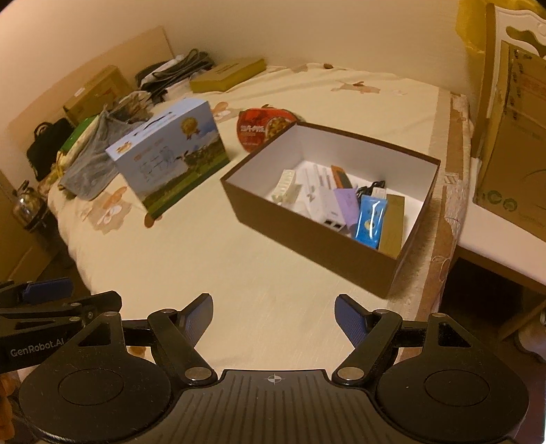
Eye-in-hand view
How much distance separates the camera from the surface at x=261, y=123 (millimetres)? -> 669 mm
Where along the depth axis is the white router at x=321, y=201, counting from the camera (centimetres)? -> 46.5 cm
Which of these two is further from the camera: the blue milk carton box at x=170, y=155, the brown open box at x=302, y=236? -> The blue milk carton box
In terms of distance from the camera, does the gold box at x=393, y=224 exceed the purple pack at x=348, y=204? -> No
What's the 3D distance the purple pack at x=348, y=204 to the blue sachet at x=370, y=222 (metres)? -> 0.064 m
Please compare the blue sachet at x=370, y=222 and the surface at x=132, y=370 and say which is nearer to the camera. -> The surface at x=132, y=370
